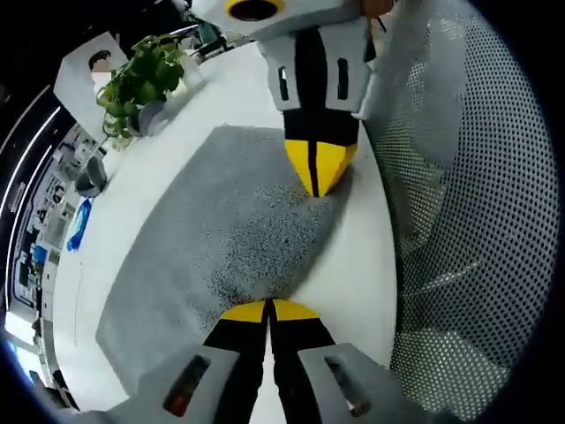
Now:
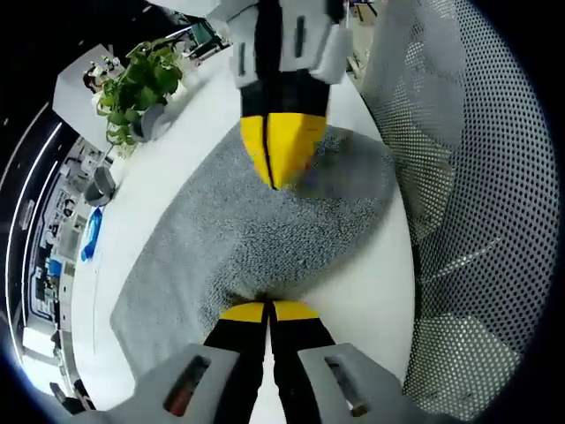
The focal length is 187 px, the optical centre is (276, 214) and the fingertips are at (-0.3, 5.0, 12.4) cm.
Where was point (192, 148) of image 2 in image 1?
[186, 149]
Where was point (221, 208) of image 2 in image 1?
[212, 208]
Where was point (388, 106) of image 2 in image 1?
[385, 123]
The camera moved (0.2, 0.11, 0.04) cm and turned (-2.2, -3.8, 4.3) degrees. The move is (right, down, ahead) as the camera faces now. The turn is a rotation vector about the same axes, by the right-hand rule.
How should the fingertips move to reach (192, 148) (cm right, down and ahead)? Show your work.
Same point in image 1: (186, 149)
Lens distortion: too large to triangulate
Estimated depth ≈ 27.7 cm
Right of the camera ≈ -14.2 cm
Down from the camera ≈ -11.1 cm
Offset = (right, down, depth) − fingertips = (-14.2, -11.1, 27.7) − (-0.3, 5.0, 12.4) = (-13.9, -16.1, 15.3) cm
Between the fingers? no
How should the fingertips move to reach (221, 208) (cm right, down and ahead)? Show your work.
Same point in image 1: (212, 208)
Lens distortion: small
Without the rotation = (212, 208) rotated by (2.2, 3.8, -4.3) degrees = (225, 205)
Disparity in x = 225 − 221 = 4 px, too small to triangulate
Estimated depth ≈ 17.2 cm
Right of the camera ≈ -5.3 cm
Down from the camera ≈ -0.6 cm
Offset = (right, down, depth) − fingertips = (-5.3, -0.6, 17.2) − (-0.3, 5.0, 12.4) = (-5.0, -5.6, 4.8) cm
Between the fingers? no
